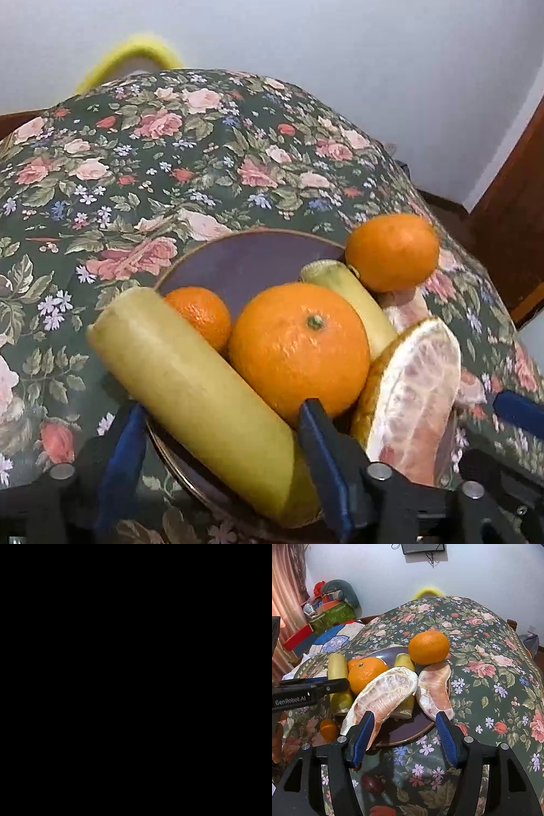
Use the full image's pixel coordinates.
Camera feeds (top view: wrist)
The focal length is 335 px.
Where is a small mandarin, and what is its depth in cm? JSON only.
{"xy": [202, 314], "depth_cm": 14.4}
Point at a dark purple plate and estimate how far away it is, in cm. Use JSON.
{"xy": [250, 263], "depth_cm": 20.8}
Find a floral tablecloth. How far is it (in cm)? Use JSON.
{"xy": [5, 297], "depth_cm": 16.3}
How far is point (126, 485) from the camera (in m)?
0.09
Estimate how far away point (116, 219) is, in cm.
27.6
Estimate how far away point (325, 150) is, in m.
0.42
